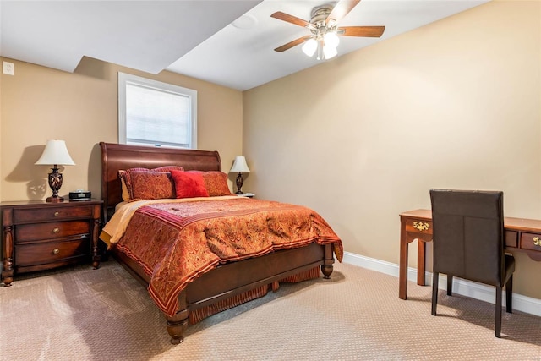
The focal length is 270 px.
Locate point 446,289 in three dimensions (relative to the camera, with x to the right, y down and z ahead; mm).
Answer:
(1643, 1016, 2500)

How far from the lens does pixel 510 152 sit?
7.23ft

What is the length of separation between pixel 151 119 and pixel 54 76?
45.4 inches

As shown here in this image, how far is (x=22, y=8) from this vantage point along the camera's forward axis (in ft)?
6.43

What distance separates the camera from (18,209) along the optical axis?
253 centimetres

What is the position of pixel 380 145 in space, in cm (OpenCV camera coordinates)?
(124, -39, 302)

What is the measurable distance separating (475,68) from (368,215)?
1.72 meters

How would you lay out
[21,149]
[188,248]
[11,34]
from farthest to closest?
[21,149]
[11,34]
[188,248]

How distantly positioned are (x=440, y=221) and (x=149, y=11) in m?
2.68

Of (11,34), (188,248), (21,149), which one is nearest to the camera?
(188,248)

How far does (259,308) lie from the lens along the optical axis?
2152 millimetres

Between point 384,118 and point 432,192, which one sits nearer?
point 432,192

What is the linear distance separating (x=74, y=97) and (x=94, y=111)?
24 cm

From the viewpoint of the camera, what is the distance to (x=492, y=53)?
2.28 meters

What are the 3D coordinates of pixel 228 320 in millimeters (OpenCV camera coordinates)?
(-307, 1028, 1965)

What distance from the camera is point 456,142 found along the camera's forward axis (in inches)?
98.0

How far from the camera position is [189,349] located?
1.64m

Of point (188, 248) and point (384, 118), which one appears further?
point (384, 118)

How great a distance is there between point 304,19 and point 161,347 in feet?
9.53

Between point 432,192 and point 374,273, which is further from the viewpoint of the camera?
point 374,273

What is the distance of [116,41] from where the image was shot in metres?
2.46

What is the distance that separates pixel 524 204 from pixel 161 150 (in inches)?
157

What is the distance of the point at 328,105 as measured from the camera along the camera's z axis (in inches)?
138
